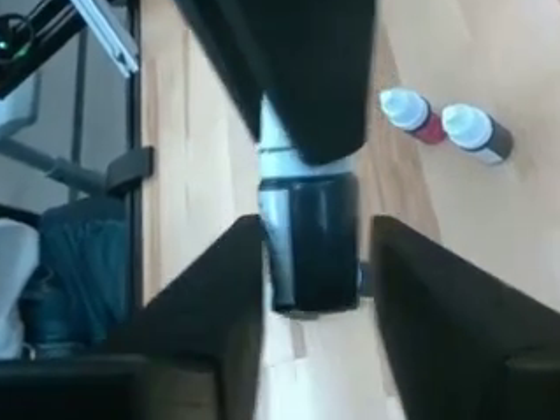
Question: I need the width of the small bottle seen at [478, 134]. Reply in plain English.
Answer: The estimated width of the small bottle seen at [478, 134] is 0.7 in.

